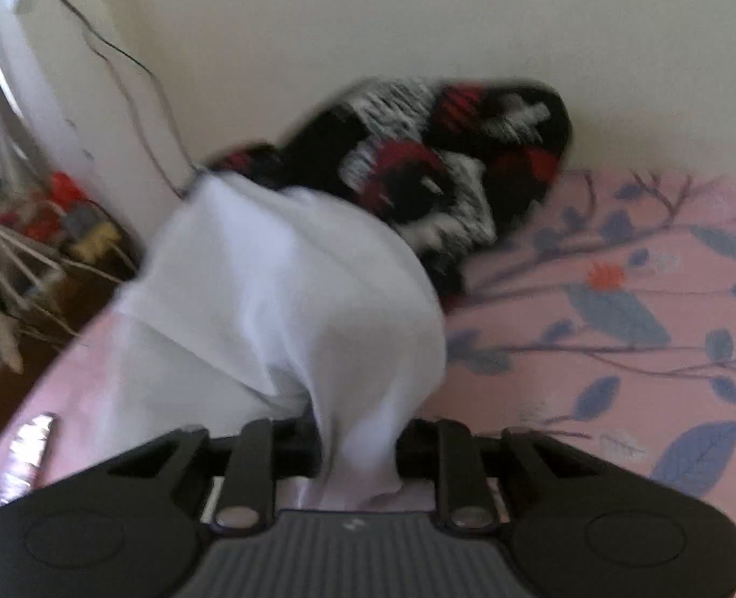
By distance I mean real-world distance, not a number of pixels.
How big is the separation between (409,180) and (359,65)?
0.662 ft

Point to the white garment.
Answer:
(290, 312)

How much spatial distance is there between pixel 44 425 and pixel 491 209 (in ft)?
1.431

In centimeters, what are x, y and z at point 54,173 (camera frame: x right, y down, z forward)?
(-72.6, -29.5, 68.9)

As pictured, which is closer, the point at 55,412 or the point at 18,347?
the point at 55,412

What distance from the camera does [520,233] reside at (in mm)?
274

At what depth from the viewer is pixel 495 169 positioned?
0.224m

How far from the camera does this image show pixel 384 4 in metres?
0.269

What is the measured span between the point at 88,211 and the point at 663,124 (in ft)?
2.626

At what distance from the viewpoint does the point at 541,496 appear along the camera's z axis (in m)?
0.062

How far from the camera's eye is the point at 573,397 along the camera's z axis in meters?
0.162

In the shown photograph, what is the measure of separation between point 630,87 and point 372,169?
0.199m

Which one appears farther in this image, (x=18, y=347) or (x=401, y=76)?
(x=18, y=347)

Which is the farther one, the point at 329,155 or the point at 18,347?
the point at 18,347

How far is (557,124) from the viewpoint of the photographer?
213 mm

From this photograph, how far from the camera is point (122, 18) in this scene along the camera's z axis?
433mm

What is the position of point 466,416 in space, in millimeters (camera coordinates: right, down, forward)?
(46, 54, 177)

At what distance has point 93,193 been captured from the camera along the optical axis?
1.915 feet
